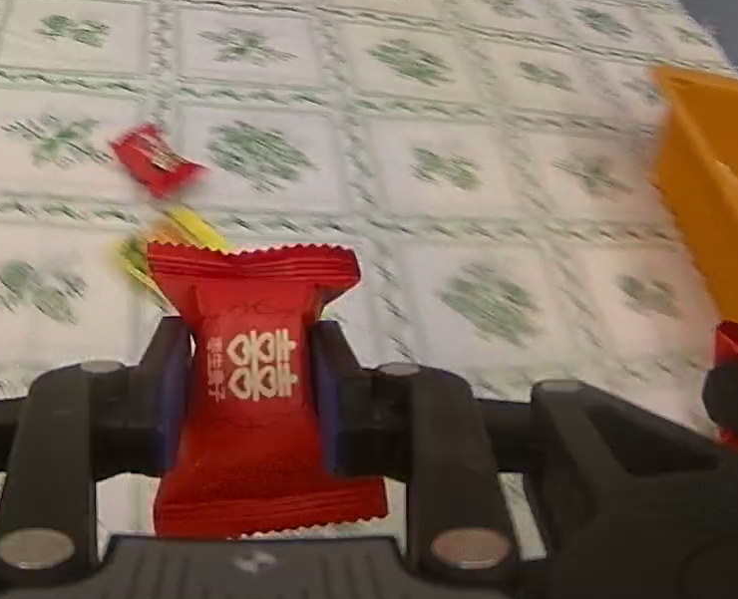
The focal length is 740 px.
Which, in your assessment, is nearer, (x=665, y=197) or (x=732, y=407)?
(x=732, y=407)

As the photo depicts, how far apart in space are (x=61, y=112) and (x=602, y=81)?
363 millimetres

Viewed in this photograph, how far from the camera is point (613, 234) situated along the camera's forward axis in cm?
40.3

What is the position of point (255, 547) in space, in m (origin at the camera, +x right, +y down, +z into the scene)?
(-0.010, 0.023, 0.066)

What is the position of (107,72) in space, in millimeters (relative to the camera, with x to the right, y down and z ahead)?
(-136, -117, 359)

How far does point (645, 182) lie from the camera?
17.37 inches

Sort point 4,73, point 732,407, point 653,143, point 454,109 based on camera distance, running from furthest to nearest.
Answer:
point 653,143, point 454,109, point 4,73, point 732,407

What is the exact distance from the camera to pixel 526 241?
380mm

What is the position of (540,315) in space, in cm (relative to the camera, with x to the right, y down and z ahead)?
(8.2, 0.9, 35.4)

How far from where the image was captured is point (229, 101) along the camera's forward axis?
37.6 cm

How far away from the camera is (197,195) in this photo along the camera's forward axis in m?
0.334

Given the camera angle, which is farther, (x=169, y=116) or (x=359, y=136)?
(x=359, y=136)

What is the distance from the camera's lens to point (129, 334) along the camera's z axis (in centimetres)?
28.4

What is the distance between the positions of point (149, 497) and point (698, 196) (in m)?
0.322

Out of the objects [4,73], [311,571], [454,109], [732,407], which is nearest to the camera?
[311,571]

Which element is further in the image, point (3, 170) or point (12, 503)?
point (3, 170)

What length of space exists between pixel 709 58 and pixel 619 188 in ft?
0.811

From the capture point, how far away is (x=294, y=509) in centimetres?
14.6

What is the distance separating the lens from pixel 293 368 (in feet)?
0.461

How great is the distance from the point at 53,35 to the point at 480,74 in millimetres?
260

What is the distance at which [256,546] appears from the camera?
2.60 inches

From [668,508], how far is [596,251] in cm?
33.7
